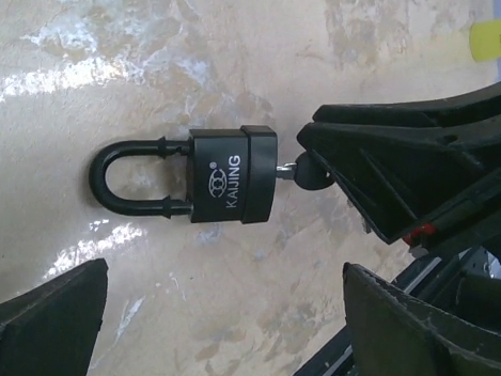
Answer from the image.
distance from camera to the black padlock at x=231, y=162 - 23cm
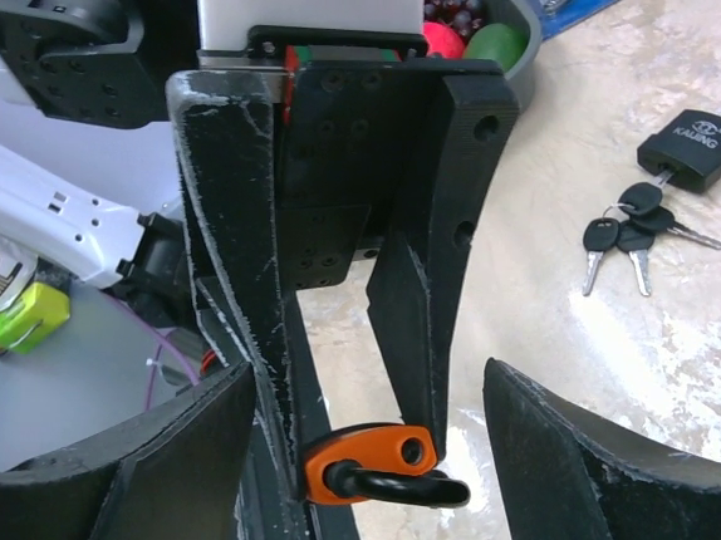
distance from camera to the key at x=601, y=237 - 37cm
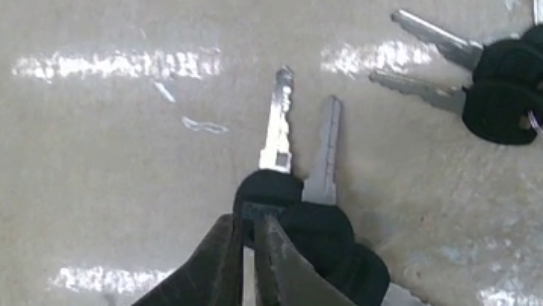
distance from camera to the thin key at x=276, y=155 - 21cm
